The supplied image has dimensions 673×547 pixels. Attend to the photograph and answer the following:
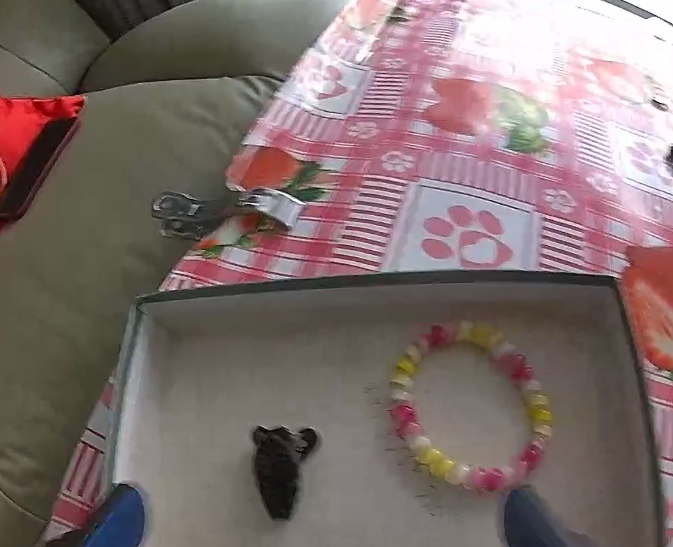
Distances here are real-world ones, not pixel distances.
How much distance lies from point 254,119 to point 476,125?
25.1 cm

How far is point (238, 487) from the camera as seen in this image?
155 millimetres

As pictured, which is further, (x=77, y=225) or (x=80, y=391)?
(x=77, y=225)

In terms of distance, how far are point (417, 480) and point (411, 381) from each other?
41 millimetres

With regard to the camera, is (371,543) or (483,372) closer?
(371,543)

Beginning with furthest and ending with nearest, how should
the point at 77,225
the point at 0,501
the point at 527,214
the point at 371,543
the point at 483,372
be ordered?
1. the point at 77,225
2. the point at 0,501
3. the point at 527,214
4. the point at 483,372
5. the point at 371,543

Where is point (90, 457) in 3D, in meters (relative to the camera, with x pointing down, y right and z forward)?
(0.080, -0.114, 0.161)

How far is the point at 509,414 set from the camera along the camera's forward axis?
15.9 centimetres

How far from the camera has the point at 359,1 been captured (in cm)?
35.6

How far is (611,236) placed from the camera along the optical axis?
0.211 meters

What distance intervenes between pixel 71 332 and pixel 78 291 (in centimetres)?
4.0

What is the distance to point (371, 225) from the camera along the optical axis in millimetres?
228

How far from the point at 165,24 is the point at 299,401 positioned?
0.700 m

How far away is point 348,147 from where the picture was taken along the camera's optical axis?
10.50 inches

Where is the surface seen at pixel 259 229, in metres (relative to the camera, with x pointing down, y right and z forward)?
(-0.025, -0.042, 0.238)

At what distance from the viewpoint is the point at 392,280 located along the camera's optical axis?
170mm

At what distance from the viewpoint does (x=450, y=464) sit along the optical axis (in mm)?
147

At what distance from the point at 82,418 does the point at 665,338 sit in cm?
43.1

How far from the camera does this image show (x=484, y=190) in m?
0.235

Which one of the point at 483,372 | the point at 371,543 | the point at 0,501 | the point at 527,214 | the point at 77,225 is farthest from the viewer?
the point at 77,225

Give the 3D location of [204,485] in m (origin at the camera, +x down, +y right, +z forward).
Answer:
(0.086, -0.055, 0.156)

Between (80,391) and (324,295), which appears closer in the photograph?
(324,295)

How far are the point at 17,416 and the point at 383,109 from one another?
39.8 cm
